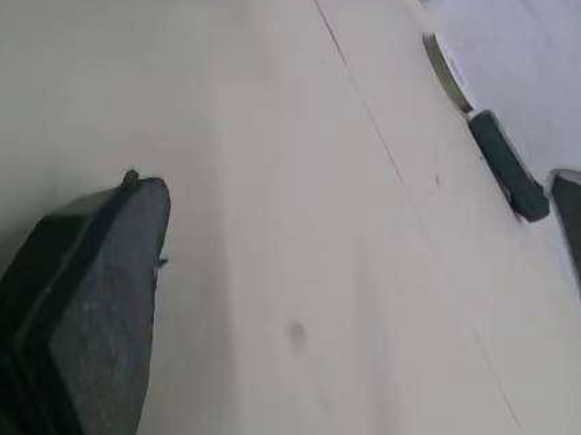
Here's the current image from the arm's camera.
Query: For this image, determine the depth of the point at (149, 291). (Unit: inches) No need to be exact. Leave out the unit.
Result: 3
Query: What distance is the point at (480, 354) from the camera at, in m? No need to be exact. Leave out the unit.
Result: 0.26
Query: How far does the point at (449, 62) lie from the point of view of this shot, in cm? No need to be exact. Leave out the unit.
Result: 53
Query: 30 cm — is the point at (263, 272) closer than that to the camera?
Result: yes
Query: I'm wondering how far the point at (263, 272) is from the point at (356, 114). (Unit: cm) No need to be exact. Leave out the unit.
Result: 14
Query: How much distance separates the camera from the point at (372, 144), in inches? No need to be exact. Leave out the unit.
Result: 10
